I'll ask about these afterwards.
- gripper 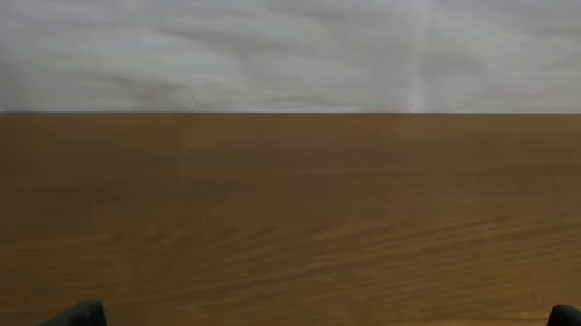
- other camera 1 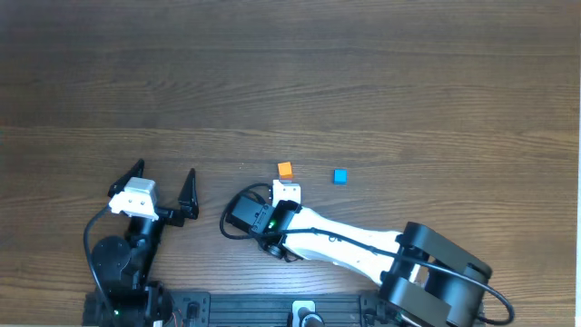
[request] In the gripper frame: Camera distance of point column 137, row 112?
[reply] 63.7 cm
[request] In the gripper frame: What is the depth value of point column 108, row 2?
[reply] 56.3 cm
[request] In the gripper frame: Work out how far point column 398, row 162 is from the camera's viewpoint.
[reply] 53.8 cm
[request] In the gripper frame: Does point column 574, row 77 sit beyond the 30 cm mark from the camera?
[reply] yes
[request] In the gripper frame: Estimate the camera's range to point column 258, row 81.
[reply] 63.3 cm
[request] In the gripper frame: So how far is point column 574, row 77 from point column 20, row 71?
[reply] 79.2 cm
